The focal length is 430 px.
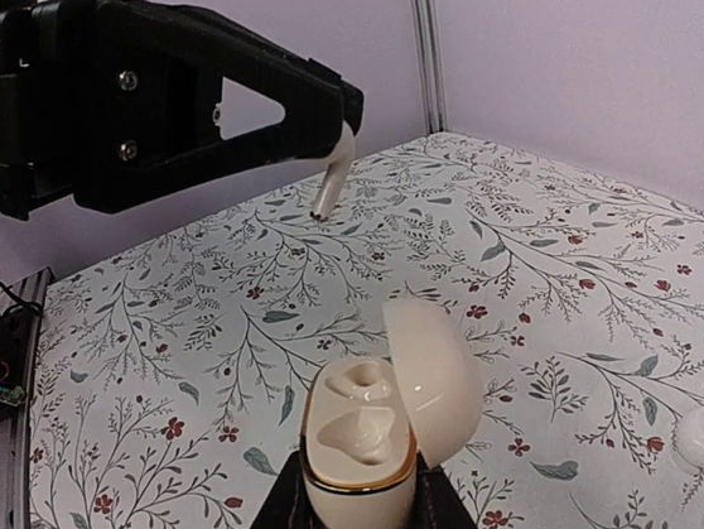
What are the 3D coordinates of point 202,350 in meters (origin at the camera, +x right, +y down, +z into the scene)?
(-0.127, 0.074, 0.348)

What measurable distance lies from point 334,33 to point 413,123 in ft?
0.782

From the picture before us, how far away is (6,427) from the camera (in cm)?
28.2

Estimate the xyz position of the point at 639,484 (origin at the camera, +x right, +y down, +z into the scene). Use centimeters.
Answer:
(16.0, 12.5, 18.3)

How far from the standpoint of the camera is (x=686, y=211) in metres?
0.396

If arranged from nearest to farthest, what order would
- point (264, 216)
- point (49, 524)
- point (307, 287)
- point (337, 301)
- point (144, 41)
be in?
point (144, 41)
point (49, 524)
point (337, 301)
point (307, 287)
point (264, 216)

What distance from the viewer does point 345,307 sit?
0.370 m

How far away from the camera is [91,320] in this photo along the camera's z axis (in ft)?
1.348

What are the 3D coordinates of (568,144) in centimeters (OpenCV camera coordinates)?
(32.2, -17.6, 56.6)

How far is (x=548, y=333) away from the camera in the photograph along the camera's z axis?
0.298 meters

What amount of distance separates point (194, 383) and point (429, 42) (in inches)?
27.20

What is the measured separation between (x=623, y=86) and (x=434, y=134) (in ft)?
1.166

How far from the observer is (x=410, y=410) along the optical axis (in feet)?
0.231

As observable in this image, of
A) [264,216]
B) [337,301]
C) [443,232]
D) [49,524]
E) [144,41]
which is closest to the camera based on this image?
[144,41]

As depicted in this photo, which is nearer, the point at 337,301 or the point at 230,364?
the point at 230,364

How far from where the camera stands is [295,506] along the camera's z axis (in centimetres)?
7.2

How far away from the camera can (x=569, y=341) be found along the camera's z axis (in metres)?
0.288

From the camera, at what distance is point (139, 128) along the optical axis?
112 millimetres

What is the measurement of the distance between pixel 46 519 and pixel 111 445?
7.9cm

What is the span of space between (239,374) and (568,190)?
0.432 meters

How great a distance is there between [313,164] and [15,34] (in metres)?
0.635

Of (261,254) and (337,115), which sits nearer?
(337,115)

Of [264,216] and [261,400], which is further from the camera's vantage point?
[264,216]
